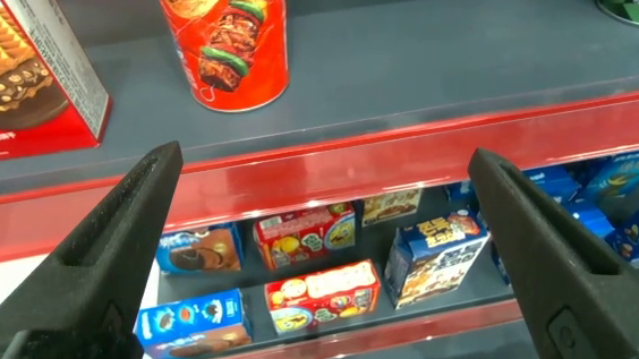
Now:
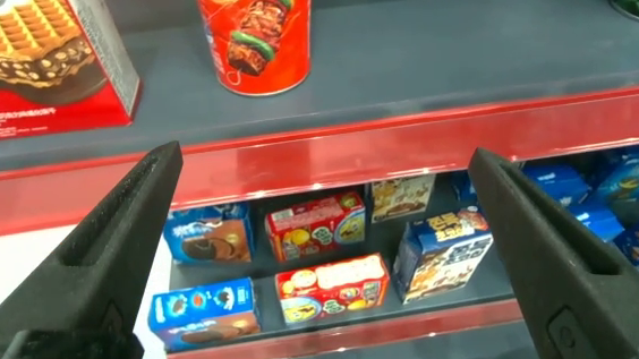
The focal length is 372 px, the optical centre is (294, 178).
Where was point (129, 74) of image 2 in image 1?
[96, 92]
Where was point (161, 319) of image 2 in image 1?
[148, 336]
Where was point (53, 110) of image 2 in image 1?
[13, 134]
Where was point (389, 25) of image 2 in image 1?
[371, 31]
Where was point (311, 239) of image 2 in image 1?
[300, 246]
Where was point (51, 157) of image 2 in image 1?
[13, 185]
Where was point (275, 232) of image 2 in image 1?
[264, 241]
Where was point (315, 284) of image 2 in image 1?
[305, 294]
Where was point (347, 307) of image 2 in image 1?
[339, 315]
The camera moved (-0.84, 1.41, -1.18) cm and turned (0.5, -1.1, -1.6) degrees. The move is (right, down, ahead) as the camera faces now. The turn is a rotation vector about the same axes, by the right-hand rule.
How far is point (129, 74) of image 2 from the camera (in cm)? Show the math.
Same point in image 1: (96, 92)
Lens distortion: small
Corrected for the turn = (96, 92) rotated by (-0.5, 1.1, 1.6) degrees = (108, 91)
Disparity in x = 108 - 129 = -21 px
Pixels from centre = 108 - 294 = -186 px
Depth = (focal length × move right - pixels from centre × move ahead) / disparity = (372 × (-0.84) - (-186) × (-1.18)) / (-21) = (-312.48 - 219.48) / (-21) = -531.96 / (-21) = 25.3 cm
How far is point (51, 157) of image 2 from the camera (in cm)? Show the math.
Same point in image 1: (13, 185)
Lens distortion: small
Corrected for the turn = (13, 185) rotated by (-0.5, 1.1, 1.6) degrees = (24, 180)
Disparity in x = 24 - 51 = -27 px
Pixels from centre = 24 - 294 = -270 px
Depth = (focal length × move right - pixels from centre × move ahead) / disparity = (372 × (-0.84) - (-270) × (-1.18)) / (-27) = (-312.48 - 318.6) / (-27) = -631.08 / (-27) = 23.4 cm
